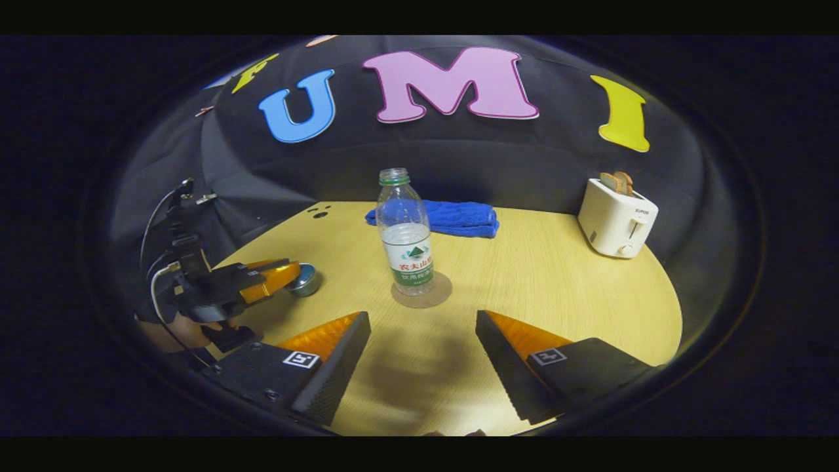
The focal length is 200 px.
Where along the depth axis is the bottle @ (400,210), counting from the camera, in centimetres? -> 21.3
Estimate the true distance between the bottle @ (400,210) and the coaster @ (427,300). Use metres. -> 0.143
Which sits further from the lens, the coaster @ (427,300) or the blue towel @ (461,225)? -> blue towel
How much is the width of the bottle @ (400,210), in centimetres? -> 5.9
